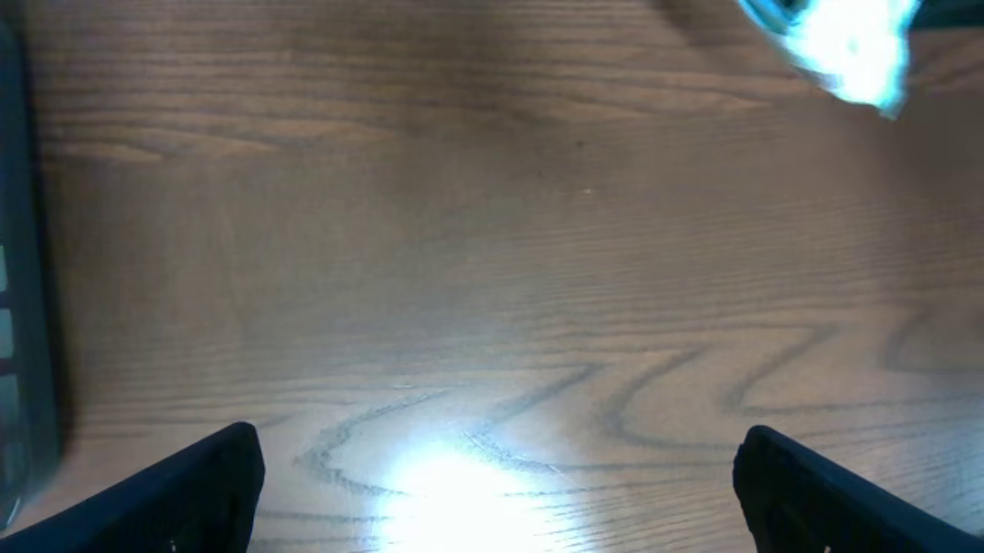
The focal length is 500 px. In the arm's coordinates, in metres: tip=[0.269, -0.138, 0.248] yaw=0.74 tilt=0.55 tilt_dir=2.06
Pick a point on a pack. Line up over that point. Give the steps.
Pack: pixel (840, 37)
Spot straight below the gripper: (437, 352)
Offset right in the picture ≈ 0.155 m
Offset up in the picture ≈ 0.143 m
Picture right, in the arm's axes = (cos(yaw), sin(yaw)) = (cos(0.74), sin(0.74)) = (0.738, 0.674)
Picture up, in the arm's axes = (-sin(yaw), cos(yaw)) = (-0.674, 0.738)
Move = offset right × picture right + offset up × picture up = 0.155 × (0.738, 0.674) + 0.143 × (-0.674, 0.738) = (0.018, 0.210) m
Target = tip + move = (0.269, -0.138) + (0.018, 0.210) = (0.287, 0.072) m
Distance to move = √(0.018² + 0.210²) = 0.211 m
Lined up already (within 0.02 m)? 0.211 ≥ 0.02, so no
